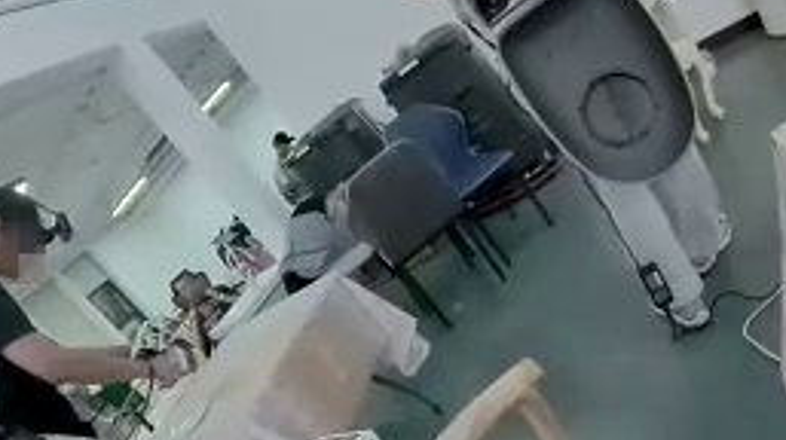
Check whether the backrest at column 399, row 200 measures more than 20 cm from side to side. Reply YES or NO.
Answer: YES
